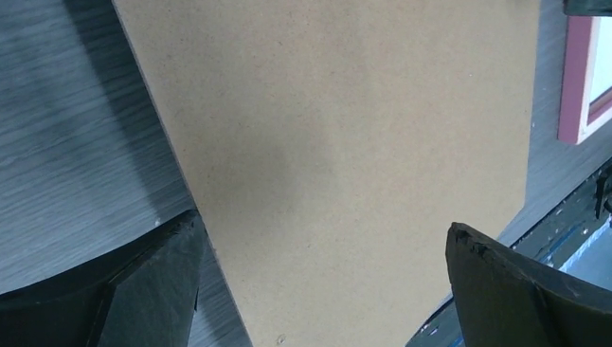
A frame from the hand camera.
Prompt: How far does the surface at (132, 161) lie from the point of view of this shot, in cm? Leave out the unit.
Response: 18.4

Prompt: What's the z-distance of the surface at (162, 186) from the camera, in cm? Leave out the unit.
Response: 19.5

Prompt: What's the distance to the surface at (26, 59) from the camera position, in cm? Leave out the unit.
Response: 15.4

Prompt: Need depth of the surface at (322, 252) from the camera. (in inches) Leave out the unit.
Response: 9.8

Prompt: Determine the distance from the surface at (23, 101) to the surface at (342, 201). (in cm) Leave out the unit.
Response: 15.9

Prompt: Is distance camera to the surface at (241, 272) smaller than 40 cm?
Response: yes

